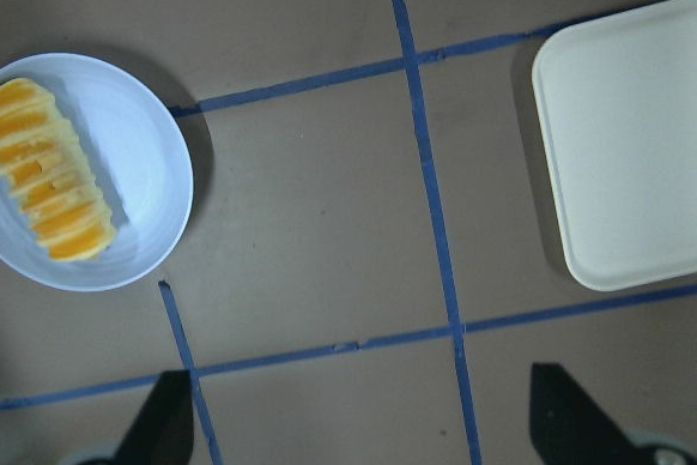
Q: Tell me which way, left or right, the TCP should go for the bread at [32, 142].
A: left
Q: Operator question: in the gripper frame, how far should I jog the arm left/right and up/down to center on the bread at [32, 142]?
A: 23.3 cm to the left, 5.5 cm up
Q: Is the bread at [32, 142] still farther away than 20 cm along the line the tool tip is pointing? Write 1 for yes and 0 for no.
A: 1
